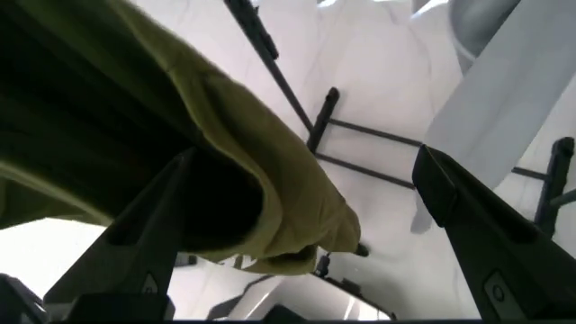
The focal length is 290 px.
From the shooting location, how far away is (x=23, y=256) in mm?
1364

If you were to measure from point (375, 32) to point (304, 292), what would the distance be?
1019 millimetres

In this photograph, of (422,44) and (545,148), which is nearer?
(545,148)

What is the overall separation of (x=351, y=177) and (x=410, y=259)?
12.50 inches

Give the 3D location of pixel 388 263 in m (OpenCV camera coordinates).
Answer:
(0.311, 0.318, 0.891)

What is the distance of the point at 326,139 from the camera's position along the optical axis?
1.101 m

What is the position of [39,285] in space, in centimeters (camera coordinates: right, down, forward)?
(-109.8, 55.8, 126.1)

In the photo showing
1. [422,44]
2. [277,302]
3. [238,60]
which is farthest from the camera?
[238,60]

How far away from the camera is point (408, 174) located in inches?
37.91

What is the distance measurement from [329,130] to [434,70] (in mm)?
429

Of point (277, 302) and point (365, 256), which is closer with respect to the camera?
point (277, 302)

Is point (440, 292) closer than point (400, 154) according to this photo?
Yes

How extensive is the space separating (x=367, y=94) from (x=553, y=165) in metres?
0.597

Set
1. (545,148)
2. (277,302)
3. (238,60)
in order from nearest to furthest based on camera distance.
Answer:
1. (277,302)
2. (545,148)
3. (238,60)

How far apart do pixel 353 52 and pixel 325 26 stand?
0.668 feet

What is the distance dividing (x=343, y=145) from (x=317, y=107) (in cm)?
20.0

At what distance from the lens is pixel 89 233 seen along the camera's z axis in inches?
51.36

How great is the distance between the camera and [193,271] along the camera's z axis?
108.1 cm

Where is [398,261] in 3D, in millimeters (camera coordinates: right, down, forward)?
(338, 309, 883)

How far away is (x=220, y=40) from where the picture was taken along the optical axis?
4.841 ft

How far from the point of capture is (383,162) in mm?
998

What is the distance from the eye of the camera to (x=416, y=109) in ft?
3.359

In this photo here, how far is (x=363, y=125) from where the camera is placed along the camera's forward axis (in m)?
1.071
